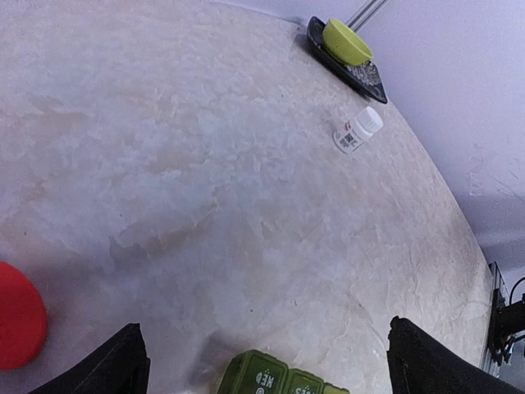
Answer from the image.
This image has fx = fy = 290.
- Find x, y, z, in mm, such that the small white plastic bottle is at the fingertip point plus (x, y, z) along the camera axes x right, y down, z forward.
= 108, -127, 224
